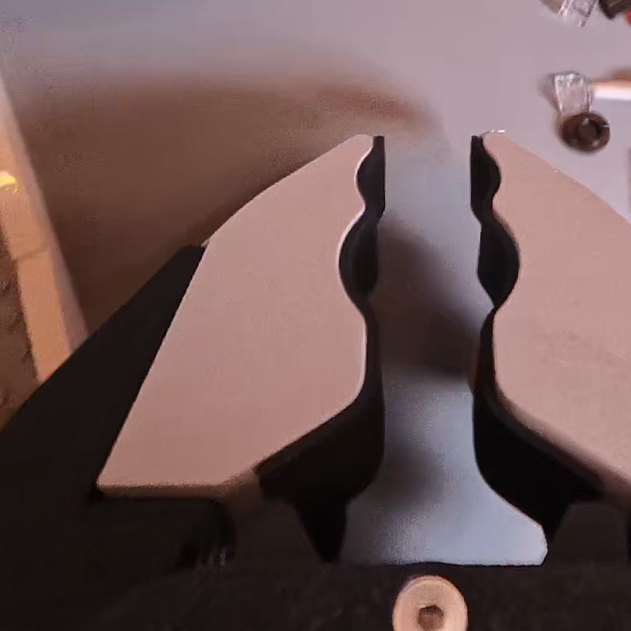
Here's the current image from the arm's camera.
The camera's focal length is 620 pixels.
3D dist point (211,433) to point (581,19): 13.4 centimetres.
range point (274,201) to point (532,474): 5.9 centimetres.
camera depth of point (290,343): 8.3 centimetres.
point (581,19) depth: 14.0 centimetres.
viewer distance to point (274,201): 10.6 centimetres.
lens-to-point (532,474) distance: 7.2 centimetres.
